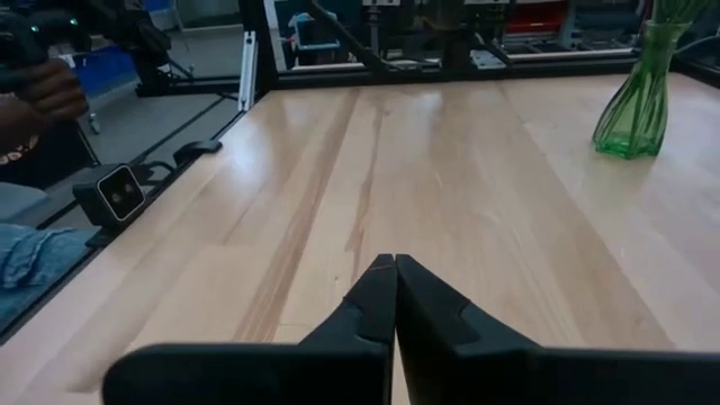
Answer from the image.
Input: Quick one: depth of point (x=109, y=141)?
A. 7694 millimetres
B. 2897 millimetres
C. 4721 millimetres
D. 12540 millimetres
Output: B. 2897 millimetres
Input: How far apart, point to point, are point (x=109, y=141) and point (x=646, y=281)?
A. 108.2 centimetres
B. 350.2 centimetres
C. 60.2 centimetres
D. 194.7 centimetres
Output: B. 350.2 centimetres
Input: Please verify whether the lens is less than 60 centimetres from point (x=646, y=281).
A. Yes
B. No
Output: A. Yes
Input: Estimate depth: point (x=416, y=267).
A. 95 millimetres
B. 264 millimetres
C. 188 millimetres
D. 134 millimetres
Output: A. 95 millimetres
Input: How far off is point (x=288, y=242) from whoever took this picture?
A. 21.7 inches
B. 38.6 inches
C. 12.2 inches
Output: C. 12.2 inches
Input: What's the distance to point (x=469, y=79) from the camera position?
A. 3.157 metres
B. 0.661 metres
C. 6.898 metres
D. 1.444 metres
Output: B. 0.661 metres
